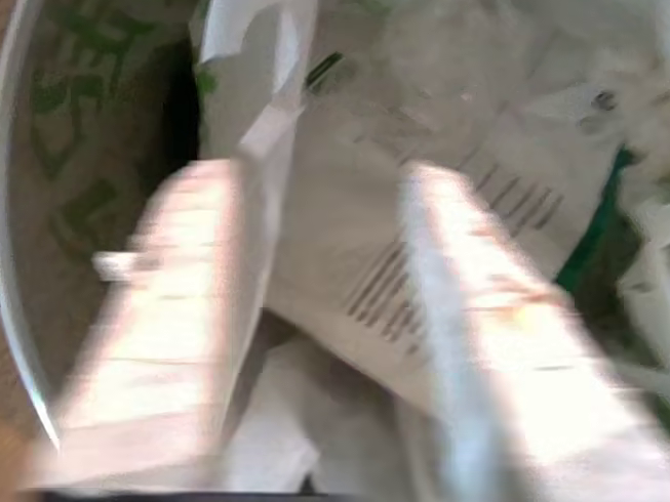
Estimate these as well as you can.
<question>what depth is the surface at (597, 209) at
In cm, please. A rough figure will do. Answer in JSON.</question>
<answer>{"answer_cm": 26}</answer>
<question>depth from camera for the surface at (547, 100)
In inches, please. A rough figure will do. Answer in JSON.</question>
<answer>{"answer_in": 10}</answer>
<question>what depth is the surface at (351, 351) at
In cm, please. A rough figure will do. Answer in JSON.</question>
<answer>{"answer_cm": 21}</answer>
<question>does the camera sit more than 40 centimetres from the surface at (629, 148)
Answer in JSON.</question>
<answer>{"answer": false}</answer>
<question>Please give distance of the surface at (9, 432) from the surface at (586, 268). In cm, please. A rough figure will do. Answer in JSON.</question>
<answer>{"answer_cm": 44}</answer>
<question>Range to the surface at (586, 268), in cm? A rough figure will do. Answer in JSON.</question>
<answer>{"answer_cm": 26}</answer>
